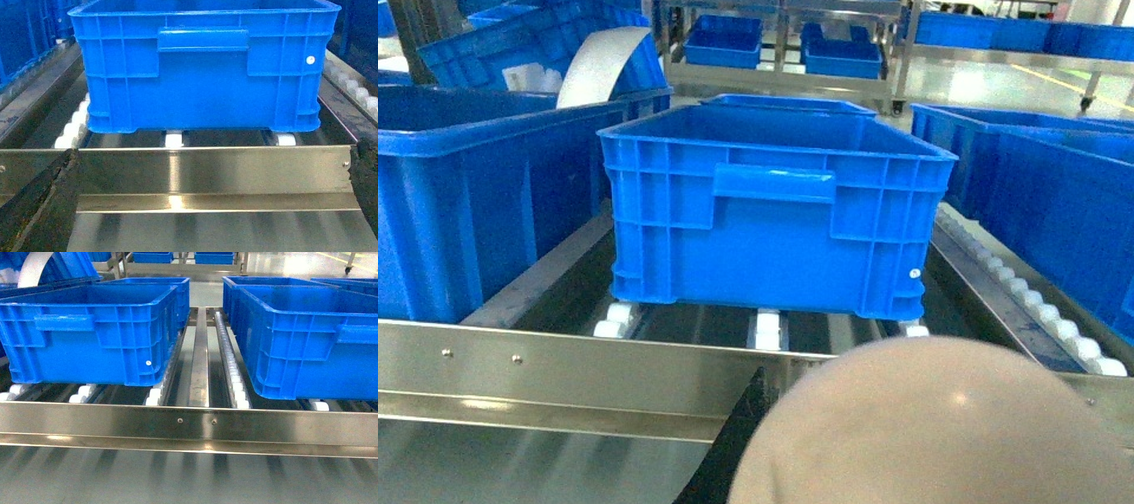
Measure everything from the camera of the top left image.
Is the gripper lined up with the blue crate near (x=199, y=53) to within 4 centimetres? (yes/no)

no

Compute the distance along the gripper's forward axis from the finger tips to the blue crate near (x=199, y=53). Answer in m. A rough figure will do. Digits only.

0.28

